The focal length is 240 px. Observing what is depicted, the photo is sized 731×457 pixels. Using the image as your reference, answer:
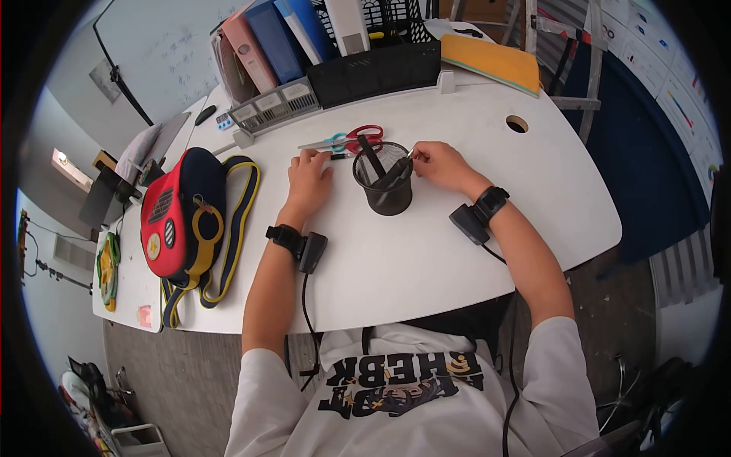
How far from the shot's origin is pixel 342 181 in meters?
0.44

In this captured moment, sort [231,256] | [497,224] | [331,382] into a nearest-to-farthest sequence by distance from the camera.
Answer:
[331,382]
[497,224]
[231,256]

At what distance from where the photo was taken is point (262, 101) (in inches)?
18.20

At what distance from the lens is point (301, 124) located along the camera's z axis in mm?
528

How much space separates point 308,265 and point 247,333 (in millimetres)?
151

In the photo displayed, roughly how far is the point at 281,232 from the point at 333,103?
363 millimetres

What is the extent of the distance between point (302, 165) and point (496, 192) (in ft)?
1.09

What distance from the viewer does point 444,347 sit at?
34.0 cm

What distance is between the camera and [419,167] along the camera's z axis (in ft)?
1.27

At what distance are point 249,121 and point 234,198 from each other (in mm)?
210

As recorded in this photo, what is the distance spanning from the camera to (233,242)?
0.42 meters

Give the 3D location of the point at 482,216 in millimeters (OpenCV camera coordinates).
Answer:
(169, -12, 337)

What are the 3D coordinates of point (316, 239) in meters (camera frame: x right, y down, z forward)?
(-0.093, 0.024, 0.374)

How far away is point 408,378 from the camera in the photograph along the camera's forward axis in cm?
30.2

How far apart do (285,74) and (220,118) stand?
0.29 meters

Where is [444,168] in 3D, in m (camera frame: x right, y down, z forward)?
(0.112, -0.090, 0.355)

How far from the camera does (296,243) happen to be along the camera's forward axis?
362 millimetres

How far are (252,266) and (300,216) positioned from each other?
16.6 centimetres

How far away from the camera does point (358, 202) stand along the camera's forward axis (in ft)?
1.38

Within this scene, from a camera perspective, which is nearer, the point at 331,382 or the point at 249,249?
the point at 331,382

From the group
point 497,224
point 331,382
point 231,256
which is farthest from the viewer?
point 231,256

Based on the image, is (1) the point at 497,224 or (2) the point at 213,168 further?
(2) the point at 213,168

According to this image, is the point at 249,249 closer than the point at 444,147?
No
